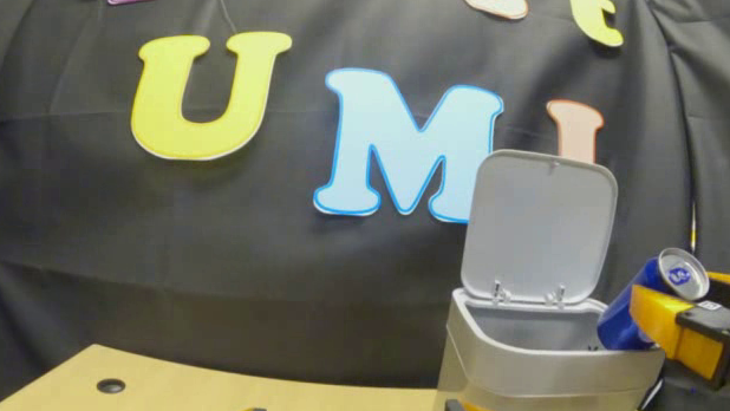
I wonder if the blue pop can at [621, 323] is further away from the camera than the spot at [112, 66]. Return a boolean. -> false
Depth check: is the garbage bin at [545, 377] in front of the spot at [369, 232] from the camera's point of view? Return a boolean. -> true
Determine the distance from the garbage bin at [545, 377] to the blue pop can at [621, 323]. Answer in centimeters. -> As the crow flies, the garbage bin at [545, 377] to the blue pop can at [621, 323] is 10.2 centimeters.
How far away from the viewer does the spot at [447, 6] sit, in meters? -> The spot at [447, 6] appears at a camera distance of 0.759 meters.
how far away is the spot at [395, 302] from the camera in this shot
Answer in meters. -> From the lens, the spot at [395, 302] is about 0.700 meters away.
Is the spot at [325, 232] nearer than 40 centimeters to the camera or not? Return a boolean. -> false
